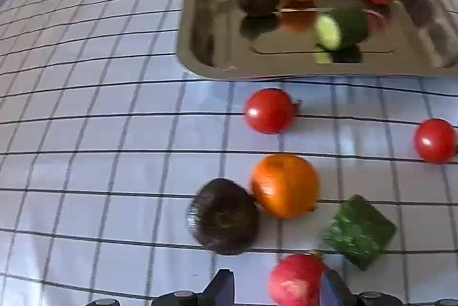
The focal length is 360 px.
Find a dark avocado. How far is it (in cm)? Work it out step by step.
Location: (223, 218)
Edges: (195, 195), (253, 240)
Size in pixels = sqrt((253 - 195)**2 + (240 - 195)**2) = 73 px
Physical size ~ 4.3 cm
Depth = focal length * physical size / size in pixels = 360 * 4.3 / 73 = 21.2 cm
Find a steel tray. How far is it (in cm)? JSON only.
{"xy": [415, 36], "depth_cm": 32.0}
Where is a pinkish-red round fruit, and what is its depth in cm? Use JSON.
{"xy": [293, 283], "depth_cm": 18.4}
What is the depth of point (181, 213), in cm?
23.5
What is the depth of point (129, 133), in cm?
26.1
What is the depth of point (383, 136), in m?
0.266
